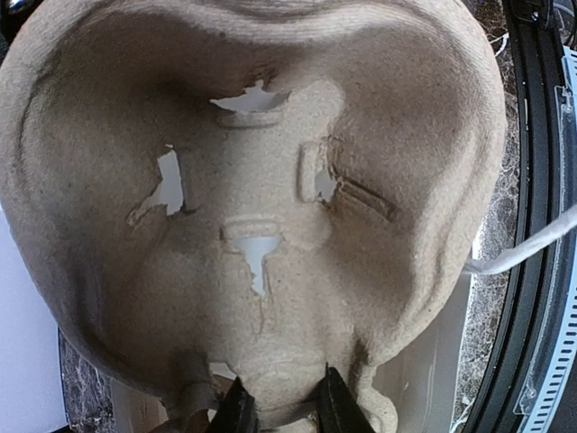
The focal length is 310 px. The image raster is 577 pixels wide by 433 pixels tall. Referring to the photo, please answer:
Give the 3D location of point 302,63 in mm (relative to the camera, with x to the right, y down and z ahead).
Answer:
(5, -36, 65)

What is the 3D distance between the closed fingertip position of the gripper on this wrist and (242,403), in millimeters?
27

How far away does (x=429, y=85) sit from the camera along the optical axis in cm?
6.3

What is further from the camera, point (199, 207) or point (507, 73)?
point (507, 73)

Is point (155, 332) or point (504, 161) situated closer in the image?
point (155, 332)

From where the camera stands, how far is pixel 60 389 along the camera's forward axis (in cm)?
50.8

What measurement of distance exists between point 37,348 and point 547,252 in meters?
0.861

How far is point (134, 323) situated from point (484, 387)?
1.235ft

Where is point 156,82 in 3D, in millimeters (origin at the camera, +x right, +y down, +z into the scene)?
(-30, -33, 66)

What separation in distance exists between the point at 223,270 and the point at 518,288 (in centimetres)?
33.6

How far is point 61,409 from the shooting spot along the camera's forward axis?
503 millimetres

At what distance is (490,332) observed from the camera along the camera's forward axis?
0.898 ft

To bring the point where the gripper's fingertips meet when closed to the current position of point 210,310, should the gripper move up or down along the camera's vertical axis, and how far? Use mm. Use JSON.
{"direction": "up", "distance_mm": 26}

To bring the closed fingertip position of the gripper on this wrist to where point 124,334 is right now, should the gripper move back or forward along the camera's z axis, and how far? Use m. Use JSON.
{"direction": "back", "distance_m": 0.020}

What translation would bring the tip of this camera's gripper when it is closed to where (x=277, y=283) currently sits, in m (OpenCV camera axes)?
(-0.004, -0.033, 0.004)

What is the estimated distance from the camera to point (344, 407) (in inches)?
2.59

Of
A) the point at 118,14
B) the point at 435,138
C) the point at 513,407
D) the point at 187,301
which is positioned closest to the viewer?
the point at 118,14

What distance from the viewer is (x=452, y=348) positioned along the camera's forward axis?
0.919 feet

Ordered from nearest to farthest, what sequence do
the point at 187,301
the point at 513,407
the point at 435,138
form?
the point at 435,138 < the point at 187,301 < the point at 513,407

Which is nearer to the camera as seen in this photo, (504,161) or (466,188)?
(466,188)

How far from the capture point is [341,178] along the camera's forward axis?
9.3 centimetres

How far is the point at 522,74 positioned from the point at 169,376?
448 mm

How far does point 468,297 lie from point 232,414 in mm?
306

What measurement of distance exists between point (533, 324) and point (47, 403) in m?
0.890

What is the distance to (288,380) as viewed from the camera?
7.7cm

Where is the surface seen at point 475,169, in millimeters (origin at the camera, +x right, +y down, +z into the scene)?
(49, -12, 66)

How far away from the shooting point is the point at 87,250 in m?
0.063
